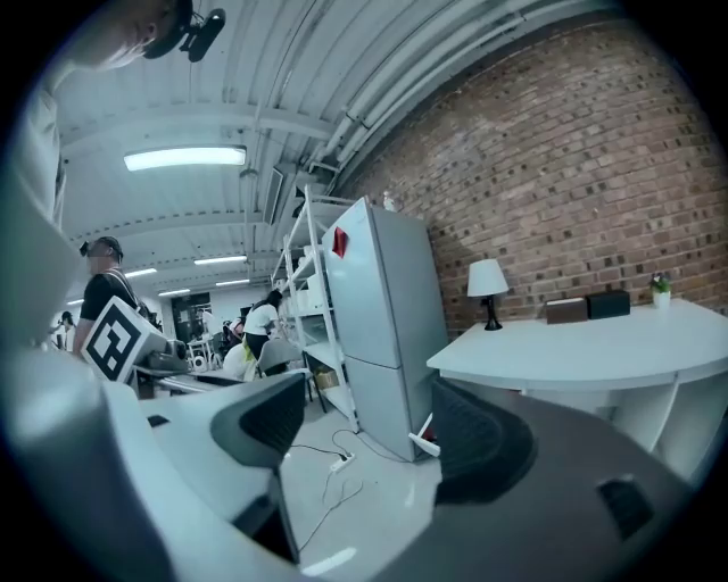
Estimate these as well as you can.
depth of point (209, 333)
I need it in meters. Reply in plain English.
3.675 metres from the camera.
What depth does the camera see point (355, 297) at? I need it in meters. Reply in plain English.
Roughly 0.930 metres.
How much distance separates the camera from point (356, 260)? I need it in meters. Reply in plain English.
0.879 metres.
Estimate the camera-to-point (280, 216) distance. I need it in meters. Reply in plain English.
Roughly 2.567 metres from the viewpoint.
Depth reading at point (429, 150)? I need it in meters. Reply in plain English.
About 1.046 metres from the camera.
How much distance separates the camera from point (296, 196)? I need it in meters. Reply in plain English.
Somewhere near 1.753 metres.
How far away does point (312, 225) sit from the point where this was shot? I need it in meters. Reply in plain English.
I'd say 1.184 metres.
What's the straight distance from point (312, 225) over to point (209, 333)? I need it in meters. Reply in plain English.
Roughly 4.909 metres.
